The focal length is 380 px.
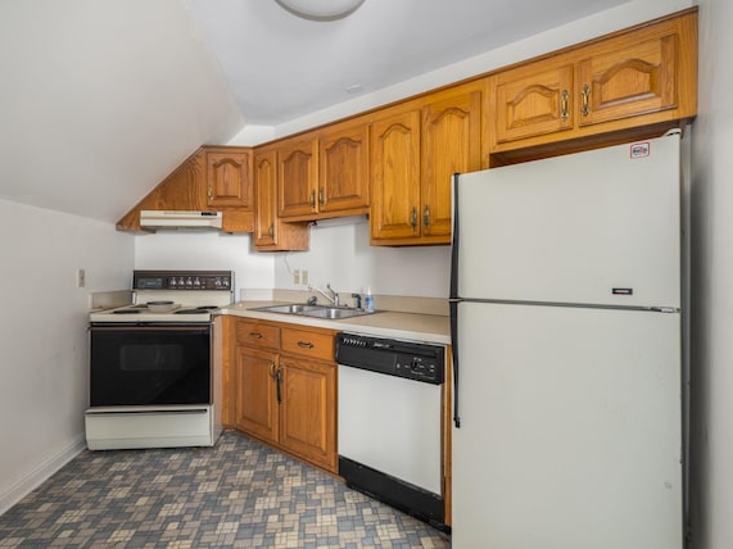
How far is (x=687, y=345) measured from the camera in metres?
1.41

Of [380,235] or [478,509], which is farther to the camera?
[380,235]

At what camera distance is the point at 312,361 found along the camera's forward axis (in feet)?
7.30

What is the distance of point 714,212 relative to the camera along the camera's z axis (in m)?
1.17

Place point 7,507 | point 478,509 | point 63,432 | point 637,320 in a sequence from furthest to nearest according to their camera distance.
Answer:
point 63,432
point 7,507
point 478,509
point 637,320

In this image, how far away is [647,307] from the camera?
1.22 metres

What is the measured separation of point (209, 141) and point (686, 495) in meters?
3.44

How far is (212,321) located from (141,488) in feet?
3.29

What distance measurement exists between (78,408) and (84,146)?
5.54ft

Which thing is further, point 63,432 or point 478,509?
point 63,432

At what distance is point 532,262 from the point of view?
4.65 feet

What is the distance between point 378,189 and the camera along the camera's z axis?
7.51 feet

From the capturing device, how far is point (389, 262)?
2.62 m

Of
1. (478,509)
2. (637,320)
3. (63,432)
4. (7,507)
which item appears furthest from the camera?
(63,432)

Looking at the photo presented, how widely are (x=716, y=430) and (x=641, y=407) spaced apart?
0.61 feet

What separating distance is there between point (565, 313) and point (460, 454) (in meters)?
0.73

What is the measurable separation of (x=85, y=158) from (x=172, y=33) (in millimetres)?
902

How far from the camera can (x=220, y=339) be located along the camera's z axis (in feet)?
8.74

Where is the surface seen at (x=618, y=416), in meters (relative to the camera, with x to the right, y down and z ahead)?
(0.82, 0.47, 1.25)

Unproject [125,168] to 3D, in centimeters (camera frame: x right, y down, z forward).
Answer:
(-160, -70, 248)

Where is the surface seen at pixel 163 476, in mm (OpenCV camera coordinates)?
(-1171, 1167, 2161)

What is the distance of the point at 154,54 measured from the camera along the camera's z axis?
72.9 inches

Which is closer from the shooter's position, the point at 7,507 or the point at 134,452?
the point at 7,507
